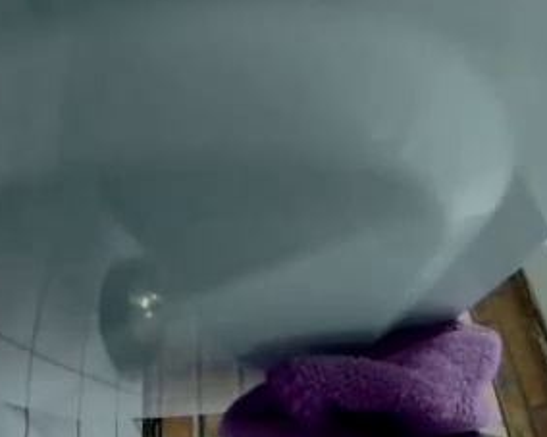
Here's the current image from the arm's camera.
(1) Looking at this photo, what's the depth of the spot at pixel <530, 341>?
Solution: 37.5 centimeters.
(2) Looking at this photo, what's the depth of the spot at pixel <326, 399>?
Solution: 7.2 centimeters.
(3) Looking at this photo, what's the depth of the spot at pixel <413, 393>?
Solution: 6.5 centimeters.
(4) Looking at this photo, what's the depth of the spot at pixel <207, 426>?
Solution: 34.1 centimeters.
